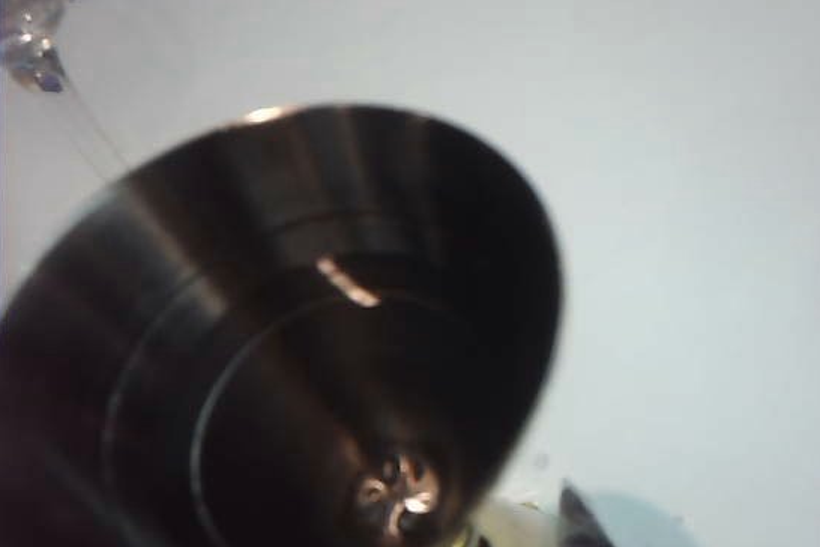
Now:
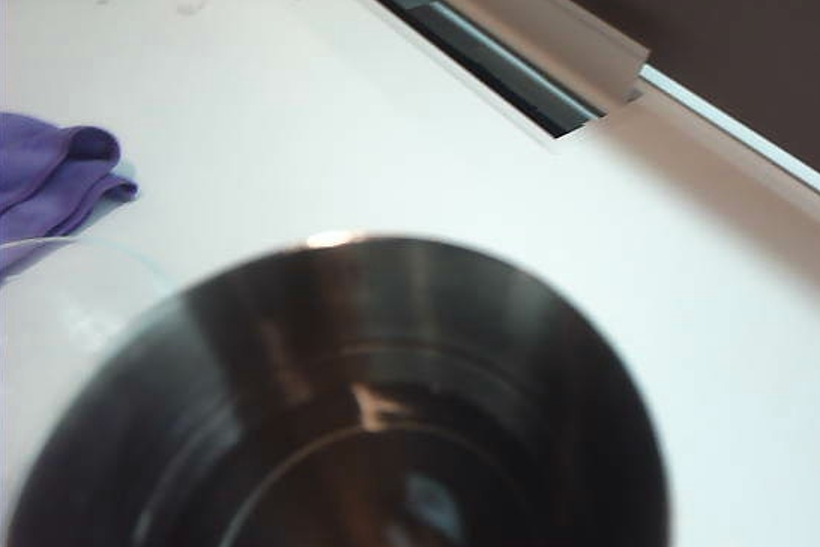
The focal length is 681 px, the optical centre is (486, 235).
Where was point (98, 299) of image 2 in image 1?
[103, 39]
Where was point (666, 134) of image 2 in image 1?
out of view
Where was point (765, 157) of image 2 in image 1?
out of view
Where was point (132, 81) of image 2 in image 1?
out of view
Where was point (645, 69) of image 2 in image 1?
out of view
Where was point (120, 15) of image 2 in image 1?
out of view
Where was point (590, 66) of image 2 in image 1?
out of view
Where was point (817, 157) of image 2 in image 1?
out of view
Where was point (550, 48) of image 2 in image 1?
out of view
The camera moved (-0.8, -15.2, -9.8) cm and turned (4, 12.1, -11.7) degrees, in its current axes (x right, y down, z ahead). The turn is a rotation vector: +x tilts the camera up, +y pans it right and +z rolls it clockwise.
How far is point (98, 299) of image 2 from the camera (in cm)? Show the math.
In image 1: (103, 39)
Lens distortion: small
With the camera's turn undone = (103, 39) rotated by (-4, -12.1, 11.7) degrees = (-49, -34)
Shift in y = -34 - 299 = -333 px
Pixels from centre = -34 - 235 = -269 px
Depth = (focal length * move down - pixels from centre * move ahead) / shift = (681 * (-15.2) - (-269) * (-9.8)) / (-333) = (-10351.2 - 2636.2) / (-333) = -12987.4 / (-333) = 39.0 cm
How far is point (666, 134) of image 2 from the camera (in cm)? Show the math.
In image 1: out of view, so can't triangulate
Depth: about 59.3 cm
